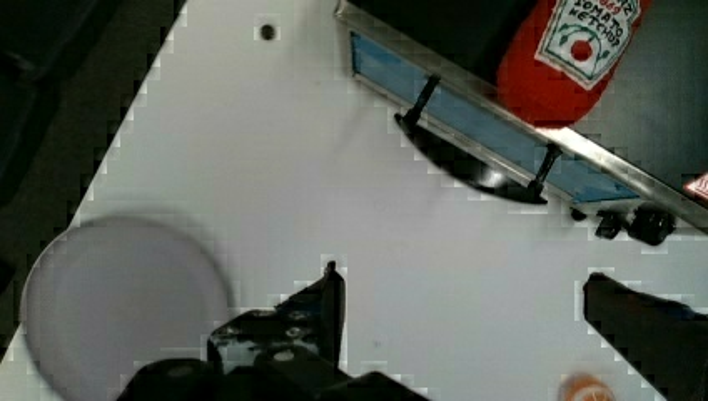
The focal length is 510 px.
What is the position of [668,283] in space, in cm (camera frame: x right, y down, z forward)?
(27.6, 7.9, 46.4)

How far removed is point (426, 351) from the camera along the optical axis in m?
0.453

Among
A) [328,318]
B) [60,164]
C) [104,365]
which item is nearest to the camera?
[328,318]

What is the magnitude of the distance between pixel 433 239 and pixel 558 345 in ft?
0.476

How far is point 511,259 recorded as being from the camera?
46.1cm

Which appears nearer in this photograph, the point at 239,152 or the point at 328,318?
the point at 328,318

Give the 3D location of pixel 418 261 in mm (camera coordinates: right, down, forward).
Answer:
(50, 59, 458)

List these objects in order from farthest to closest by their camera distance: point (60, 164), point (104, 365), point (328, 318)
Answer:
point (60, 164) > point (104, 365) > point (328, 318)

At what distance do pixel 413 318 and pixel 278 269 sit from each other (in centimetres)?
12.7

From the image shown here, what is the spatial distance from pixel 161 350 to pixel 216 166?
0.533ft

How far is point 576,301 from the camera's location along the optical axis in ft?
1.513

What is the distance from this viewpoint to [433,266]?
459 mm

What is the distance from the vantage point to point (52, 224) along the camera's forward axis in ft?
3.963

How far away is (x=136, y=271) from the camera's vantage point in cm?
43.9

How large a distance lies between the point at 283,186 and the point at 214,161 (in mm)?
64

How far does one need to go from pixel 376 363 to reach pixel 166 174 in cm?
24.7

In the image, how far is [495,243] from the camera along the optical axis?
461 millimetres

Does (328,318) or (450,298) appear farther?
(450,298)

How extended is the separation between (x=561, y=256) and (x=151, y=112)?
15.11 inches

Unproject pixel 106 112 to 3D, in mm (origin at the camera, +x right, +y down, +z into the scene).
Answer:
(-603, -194, 1215)

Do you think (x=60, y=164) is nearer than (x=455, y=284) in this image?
No

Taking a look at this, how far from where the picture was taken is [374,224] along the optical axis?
18.05 inches

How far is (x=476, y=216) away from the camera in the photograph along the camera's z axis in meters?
0.461
